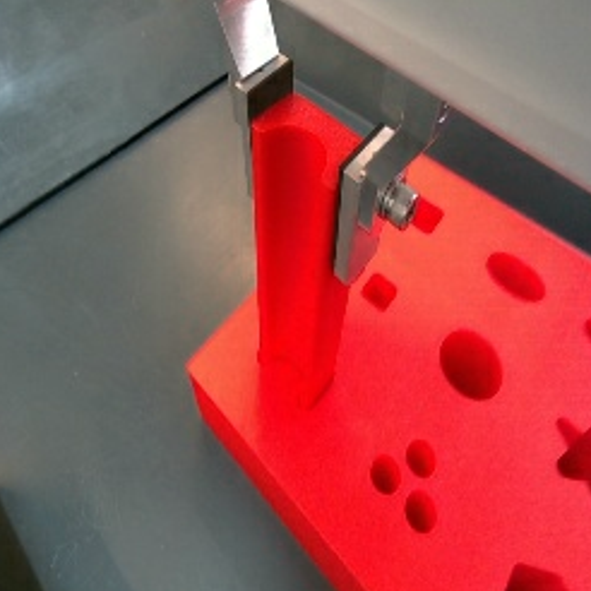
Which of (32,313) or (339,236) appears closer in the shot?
(339,236)

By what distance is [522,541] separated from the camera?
6.71 inches

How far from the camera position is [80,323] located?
0.28 m

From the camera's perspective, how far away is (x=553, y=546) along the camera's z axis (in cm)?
17.0

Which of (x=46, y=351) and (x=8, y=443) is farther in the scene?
(x=46, y=351)

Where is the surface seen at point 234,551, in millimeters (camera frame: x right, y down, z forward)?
(-34, 107, 208)

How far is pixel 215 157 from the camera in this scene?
380mm

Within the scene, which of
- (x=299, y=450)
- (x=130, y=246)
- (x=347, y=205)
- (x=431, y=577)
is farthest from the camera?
(x=130, y=246)

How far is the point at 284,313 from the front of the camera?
174 millimetres

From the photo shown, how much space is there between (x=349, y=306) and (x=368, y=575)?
11.1cm

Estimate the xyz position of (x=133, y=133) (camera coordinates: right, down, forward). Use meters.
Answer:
(-0.171, -0.128, 0.390)

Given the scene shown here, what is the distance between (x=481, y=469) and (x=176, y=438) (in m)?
0.18

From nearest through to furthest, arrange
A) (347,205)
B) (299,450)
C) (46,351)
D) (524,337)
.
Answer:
1. (347,205)
2. (299,450)
3. (524,337)
4. (46,351)

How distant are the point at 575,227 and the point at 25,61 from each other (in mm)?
515

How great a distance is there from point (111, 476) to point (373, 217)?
0.20 meters

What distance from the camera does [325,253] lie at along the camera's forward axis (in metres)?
0.13

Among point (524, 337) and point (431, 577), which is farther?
point (524, 337)

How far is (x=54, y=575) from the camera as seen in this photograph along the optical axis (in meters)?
0.20

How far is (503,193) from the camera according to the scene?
35.7 cm

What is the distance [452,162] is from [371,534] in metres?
0.30

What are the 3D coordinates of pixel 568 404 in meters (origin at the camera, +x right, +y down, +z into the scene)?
(0.148, 0.044, 0.204)

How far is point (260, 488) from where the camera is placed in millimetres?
213

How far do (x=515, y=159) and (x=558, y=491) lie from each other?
0.24 metres
